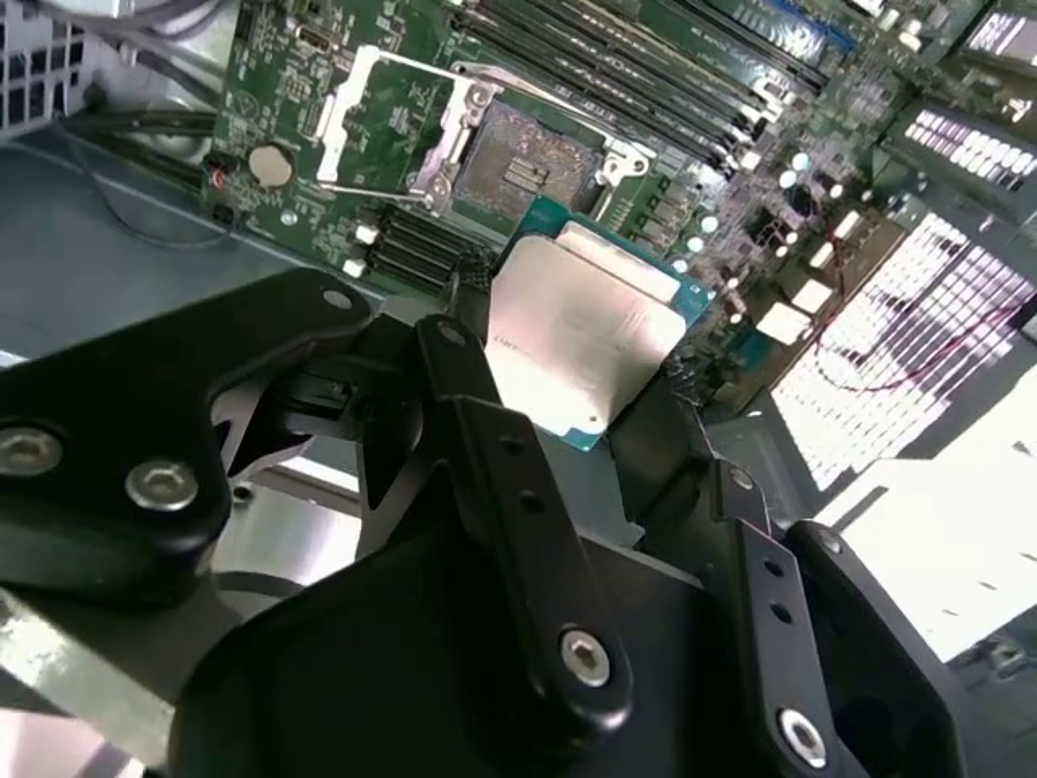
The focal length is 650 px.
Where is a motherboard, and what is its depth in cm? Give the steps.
Pixel: (394, 133)
Opposite edges: (208, 203), (875, 203)
Size in the image = 875 − 208 = 667 px
Physical size ≈ 33.2 cm
Depth = focal length × physical size / size in the image = 650 × 33.2 / 667 = 32.4 cm
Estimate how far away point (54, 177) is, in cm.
29.6
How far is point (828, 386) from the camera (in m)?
0.302
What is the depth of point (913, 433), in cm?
24.3
